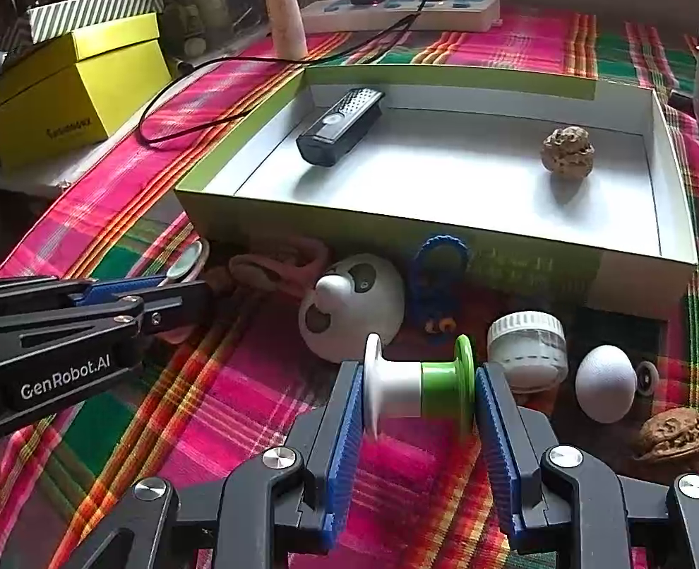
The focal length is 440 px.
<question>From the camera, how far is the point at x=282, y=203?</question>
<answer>Approximately 18.1 cm.</answer>
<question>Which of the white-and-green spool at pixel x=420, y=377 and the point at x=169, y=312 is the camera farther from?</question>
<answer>Looks like the point at x=169, y=312.</answer>
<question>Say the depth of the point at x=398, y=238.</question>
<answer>Somewhere near 16.9 cm.</answer>
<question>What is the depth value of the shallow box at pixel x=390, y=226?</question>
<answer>Close to 16.5 cm.</answer>
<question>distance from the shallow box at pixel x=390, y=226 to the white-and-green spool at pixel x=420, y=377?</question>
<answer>It's about 6.6 cm.</answer>
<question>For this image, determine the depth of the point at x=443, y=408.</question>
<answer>Depth: 11.4 cm.</answer>
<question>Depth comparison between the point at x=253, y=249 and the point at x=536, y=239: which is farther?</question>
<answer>The point at x=253, y=249 is further away.</answer>
